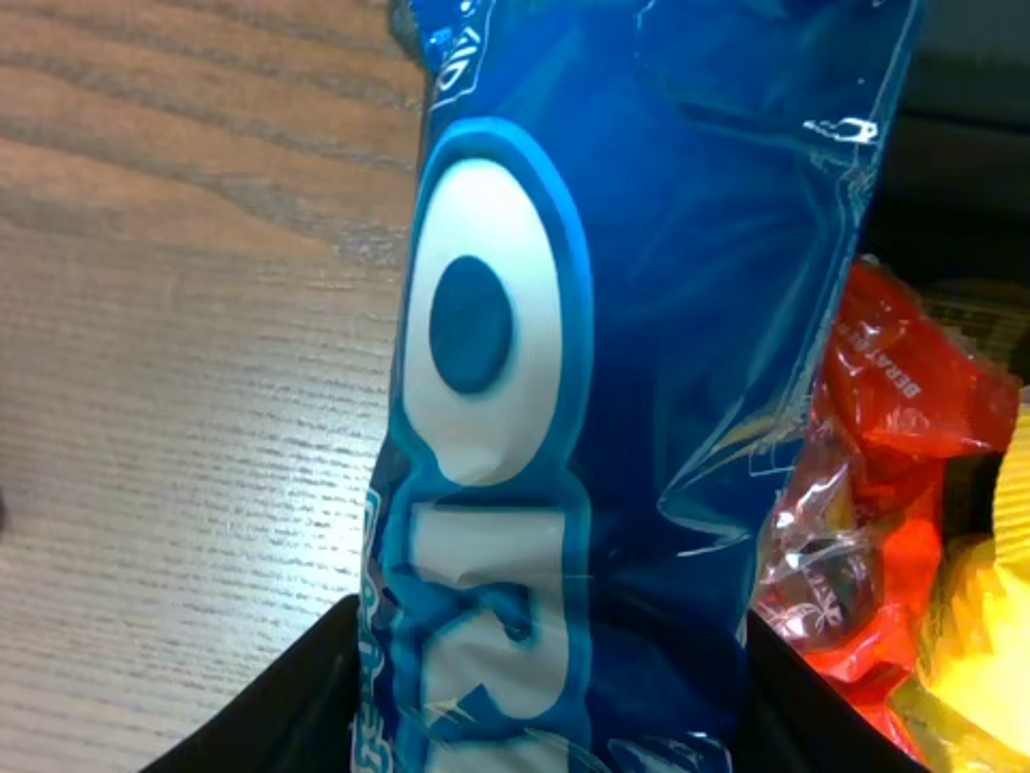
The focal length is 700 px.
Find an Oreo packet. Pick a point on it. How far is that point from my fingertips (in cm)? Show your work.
Where the fingertips would meet: pixel (527, 634), depth: about 9.5 cm
Oreo packet: pixel (655, 129), depth: about 6.1 cm
Forward = object depth - fingertip depth = 6.1 - 9.5 = -3.4 cm
Right of the fingertips: about 1.2 cm
Down from the fingertips: about -5.6 cm
Total distance = sqrt(forward^2 + right^2 + down^2) = sqrt((-3.4)^2 + 1.2^2 + (-5.6)^2) = 6.7 cm
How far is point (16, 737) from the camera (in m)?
0.201
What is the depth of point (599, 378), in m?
0.063
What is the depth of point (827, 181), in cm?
6.2
